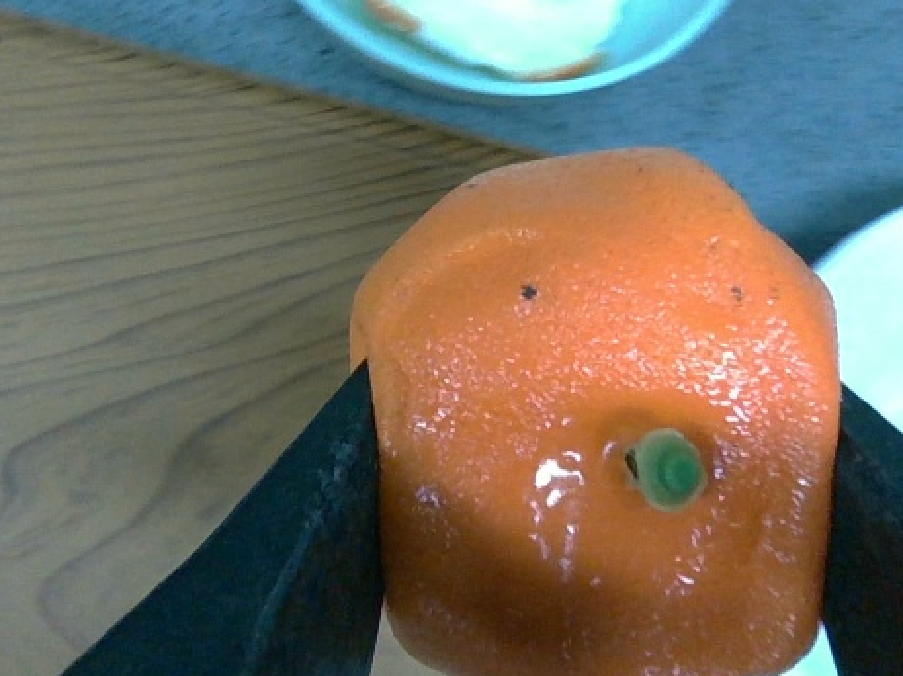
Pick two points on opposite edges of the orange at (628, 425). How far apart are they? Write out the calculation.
Physical size ≈ 4.8 cm
Opposite edges: (379, 446), (837, 409)
Size in the image = √((837 - 379)² + (446 - 409)²) = 459 px
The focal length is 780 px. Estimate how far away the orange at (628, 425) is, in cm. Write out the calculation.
Distance = focal length × physical size / size in the image = 780 × 4.8 / 459 = 8.2 cm
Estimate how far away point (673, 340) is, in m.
0.081
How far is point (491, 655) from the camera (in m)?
0.082
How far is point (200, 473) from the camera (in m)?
0.188
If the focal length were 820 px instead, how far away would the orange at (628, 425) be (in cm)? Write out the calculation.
Distance = focal length × physical size / size in the image = 820 × 4.8 / 459 = 8.6 cm
